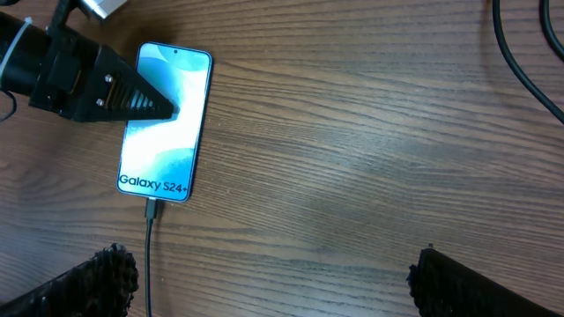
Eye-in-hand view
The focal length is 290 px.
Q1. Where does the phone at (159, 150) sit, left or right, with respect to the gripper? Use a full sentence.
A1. With respect to the fingers, the phone at (159, 150) is located on the left.

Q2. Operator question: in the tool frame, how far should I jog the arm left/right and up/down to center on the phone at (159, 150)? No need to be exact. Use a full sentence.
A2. It's 13 cm to the left and 4 cm down in the gripper's frame.

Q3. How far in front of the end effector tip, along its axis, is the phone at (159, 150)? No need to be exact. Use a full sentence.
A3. In the gripper's forward direction, the gap from the tips to the phone at (159, 150) measures 20 cm.

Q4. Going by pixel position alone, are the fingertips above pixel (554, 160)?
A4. No.

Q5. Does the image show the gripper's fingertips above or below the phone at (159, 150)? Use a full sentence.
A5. The gripper's fingertips appear below the phone at (159, 150) in the image.

